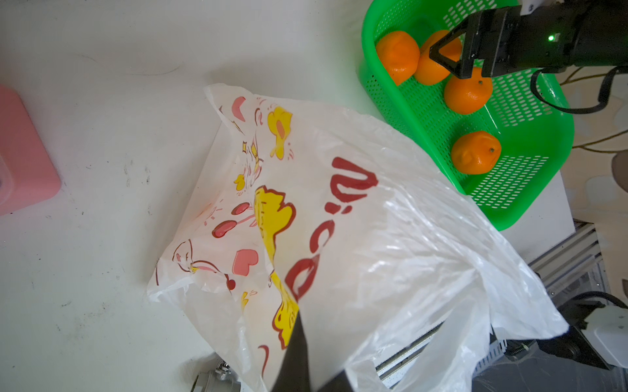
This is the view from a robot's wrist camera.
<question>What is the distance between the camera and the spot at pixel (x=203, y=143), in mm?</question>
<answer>It's about 328 mm away.</answer>
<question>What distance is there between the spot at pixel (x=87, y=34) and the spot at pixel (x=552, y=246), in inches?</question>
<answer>I'd say 36.7 in.</answer>
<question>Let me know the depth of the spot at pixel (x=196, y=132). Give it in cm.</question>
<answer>32.6 cm, roughly.</answer>
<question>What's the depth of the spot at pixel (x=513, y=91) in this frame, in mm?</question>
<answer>Looks like 398 mm.</answer>
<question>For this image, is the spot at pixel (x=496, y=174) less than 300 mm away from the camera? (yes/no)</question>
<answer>no</answer>
